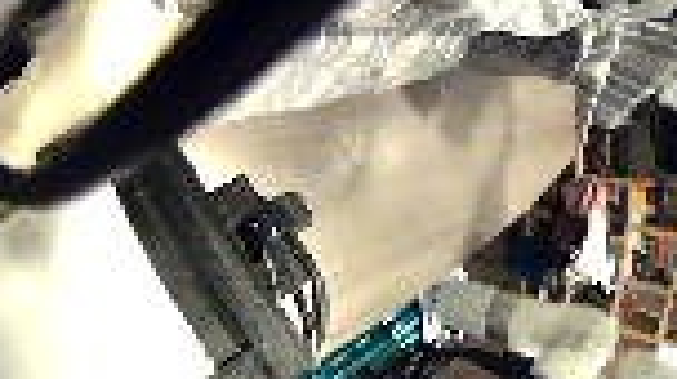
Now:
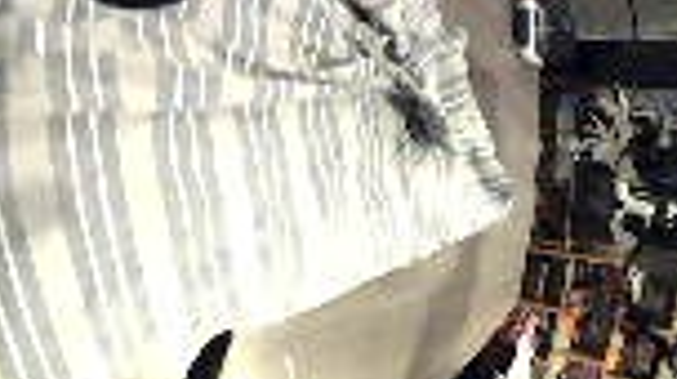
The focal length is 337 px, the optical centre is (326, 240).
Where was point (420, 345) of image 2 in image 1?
[466, 172]
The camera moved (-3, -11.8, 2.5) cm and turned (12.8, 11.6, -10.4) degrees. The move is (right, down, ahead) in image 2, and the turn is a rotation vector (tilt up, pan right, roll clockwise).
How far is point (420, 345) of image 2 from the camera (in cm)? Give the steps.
Match in image 1: (466, 172)
Lens distortion: too large to triangulate
Estimated depth ≈ 48.4 cm
